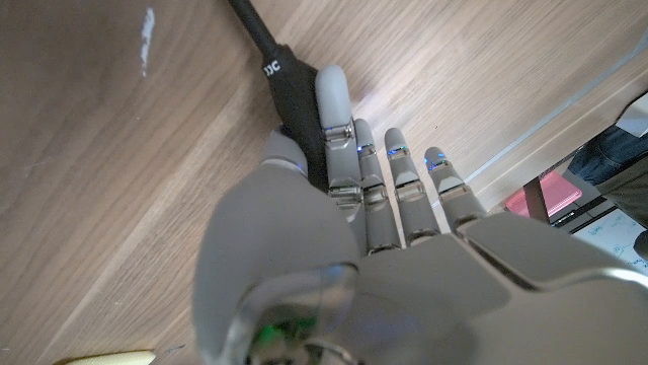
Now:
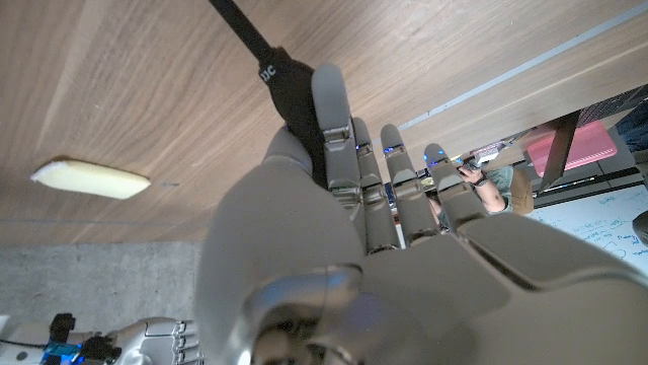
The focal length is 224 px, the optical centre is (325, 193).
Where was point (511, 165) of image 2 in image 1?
hidden
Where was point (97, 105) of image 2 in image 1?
[117, 302]
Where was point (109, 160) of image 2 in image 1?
[114, 346]
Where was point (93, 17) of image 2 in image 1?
[134, 240]
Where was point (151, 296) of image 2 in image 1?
out of view
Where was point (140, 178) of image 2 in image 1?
[145, 354]
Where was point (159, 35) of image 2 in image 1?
[189, 234]
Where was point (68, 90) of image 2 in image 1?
[92, 299]
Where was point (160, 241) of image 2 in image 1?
out of view
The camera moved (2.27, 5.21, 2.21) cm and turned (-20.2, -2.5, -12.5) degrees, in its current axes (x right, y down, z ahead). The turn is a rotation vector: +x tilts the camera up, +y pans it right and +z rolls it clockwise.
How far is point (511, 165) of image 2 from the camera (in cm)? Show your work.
Match in image 1: hidden, so can't triangulate
Depth ≈ 130.0 cm
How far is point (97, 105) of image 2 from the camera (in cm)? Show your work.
Match in image 1: (117, 302)
Lens distortion: small, but non-square pixels can throw off triangulation
Depth ≈ 22.9 cm
